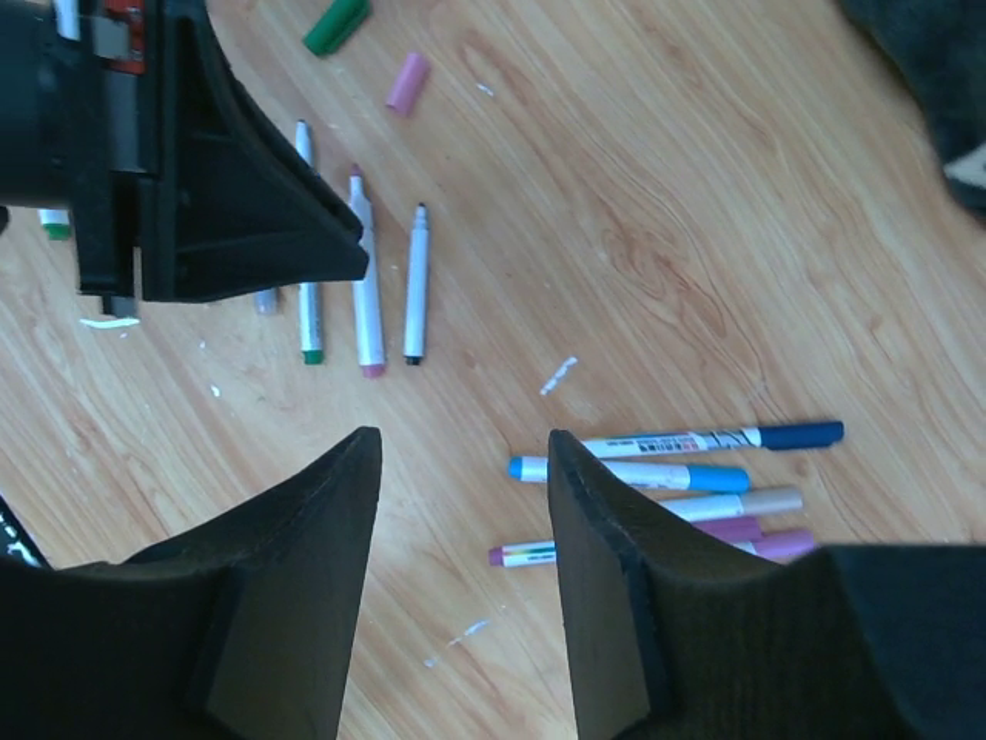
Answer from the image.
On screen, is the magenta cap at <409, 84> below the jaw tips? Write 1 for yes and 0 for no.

0

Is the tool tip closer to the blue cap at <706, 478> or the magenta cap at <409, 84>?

the blue cap

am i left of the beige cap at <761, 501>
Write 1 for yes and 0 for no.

1

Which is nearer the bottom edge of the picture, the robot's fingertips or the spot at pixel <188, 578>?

the spot at pixel <188, 578>

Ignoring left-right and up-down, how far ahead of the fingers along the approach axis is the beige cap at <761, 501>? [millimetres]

63 mm

